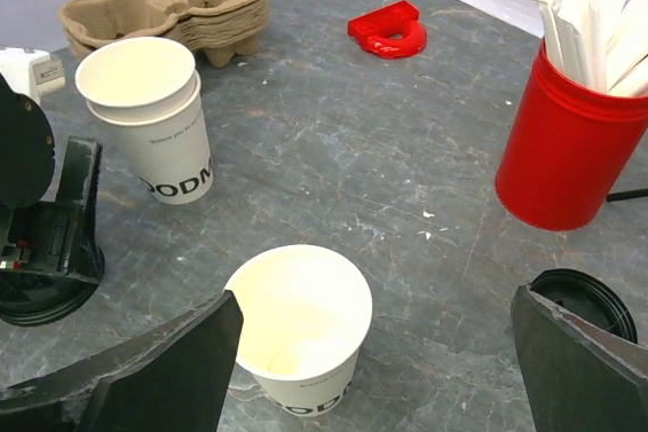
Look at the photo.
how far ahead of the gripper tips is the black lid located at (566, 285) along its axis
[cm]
approximately 14.9 cm
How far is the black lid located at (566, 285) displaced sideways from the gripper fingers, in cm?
right: 15.4 cm
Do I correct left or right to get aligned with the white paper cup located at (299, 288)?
left
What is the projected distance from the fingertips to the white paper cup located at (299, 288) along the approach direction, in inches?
approximately 3.9 in
